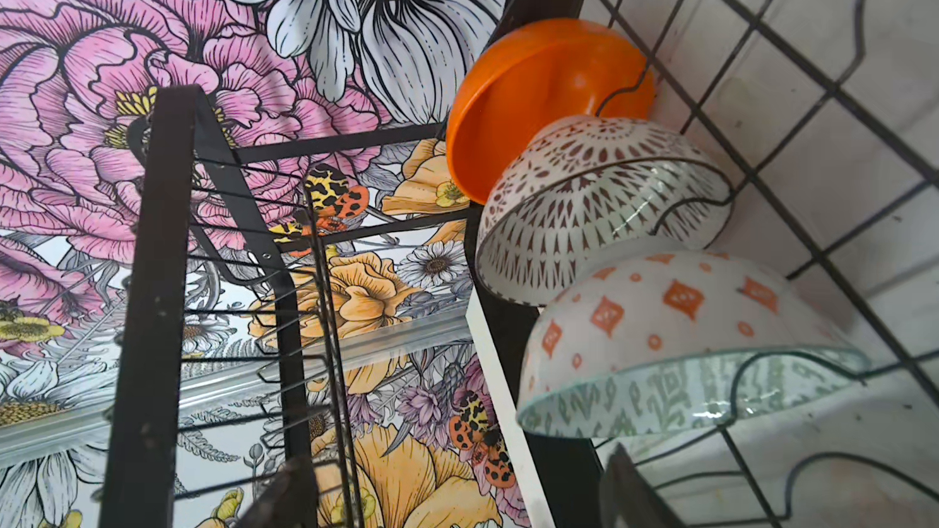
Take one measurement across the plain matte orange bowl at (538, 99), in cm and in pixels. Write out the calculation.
Real span ≈ 9.9 cm
Edge pixels: (447, 144), (633, 46)
Span in the image = √((633 − 447)² + (144 − 46)²) = 210 px
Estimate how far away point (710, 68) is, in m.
0.176
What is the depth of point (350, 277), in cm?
60.3
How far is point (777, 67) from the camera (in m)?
0.150
